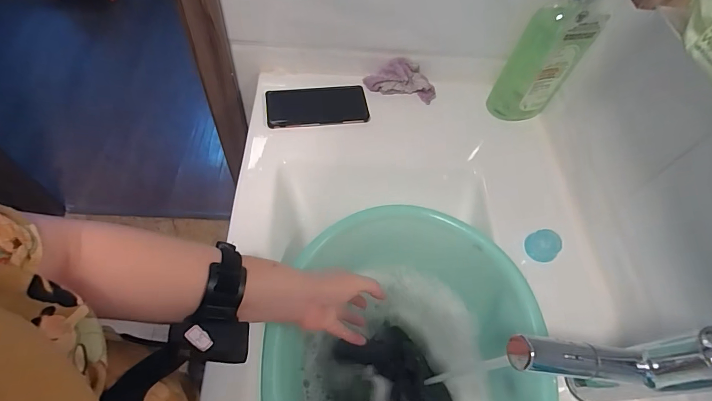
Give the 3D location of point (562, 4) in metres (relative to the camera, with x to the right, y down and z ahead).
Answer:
(0.292, -0.279, 0.547)

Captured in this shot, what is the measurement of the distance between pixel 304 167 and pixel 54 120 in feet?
5.903

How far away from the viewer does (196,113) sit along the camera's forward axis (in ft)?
5.498

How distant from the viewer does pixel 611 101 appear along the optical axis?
1.781 ft

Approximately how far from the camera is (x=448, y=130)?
67.3 centimetres

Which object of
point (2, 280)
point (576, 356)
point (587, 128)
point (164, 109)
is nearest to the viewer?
point (2, 280)

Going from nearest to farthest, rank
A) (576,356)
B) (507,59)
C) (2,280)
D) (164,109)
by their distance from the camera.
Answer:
(2,280) → (576,356) → (507,59) → (164,109)

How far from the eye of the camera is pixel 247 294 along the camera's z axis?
378 mm

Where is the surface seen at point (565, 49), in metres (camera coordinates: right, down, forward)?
(0.304, -0.219, 0.562)

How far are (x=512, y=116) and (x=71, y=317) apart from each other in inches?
26.63

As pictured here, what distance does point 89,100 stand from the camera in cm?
180.8

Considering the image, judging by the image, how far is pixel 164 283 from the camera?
0.340m

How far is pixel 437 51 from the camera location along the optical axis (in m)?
0.676

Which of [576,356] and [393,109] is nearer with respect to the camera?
[576,356]

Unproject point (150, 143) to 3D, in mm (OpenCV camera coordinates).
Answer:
(-958, -268, 1735)

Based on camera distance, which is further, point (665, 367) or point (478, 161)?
point (478, 161)

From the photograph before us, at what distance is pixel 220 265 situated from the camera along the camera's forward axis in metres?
0.367

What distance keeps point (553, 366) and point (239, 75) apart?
0.650 metres

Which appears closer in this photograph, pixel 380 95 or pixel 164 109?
pixel 380 95

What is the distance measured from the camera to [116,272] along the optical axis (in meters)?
0.319

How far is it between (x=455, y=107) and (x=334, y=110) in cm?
22.1

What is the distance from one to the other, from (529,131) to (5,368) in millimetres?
715

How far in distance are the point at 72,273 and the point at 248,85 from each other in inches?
19.89
